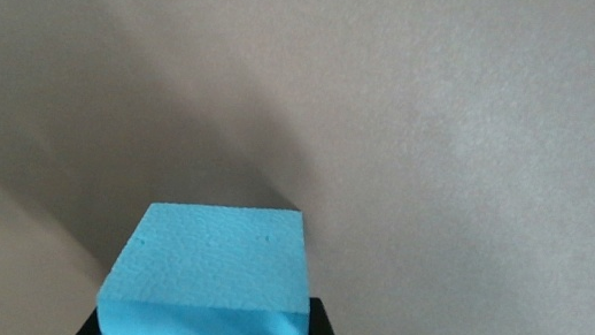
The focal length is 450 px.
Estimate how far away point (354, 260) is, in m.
0.175
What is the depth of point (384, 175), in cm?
16.1
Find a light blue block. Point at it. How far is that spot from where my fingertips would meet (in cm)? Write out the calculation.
Where the fingertips would meet: at (212, 331), depth ≈ 16.4 cm
Light blue block: at (202, 307), depth ≈ 11.9 cm
Forward = object depth - fingertip depth = 11.9 - 16.4 = -4.5 cm
Right of the fingertips ≈ 0.0 cm
Down from the fingertips ≈ -2.3 cm
Distance = √(forward² + right² + down²) = √((-4.5)² + 0.0² + (-2.3)²) = 5.1 cm
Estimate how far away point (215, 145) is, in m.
0.163
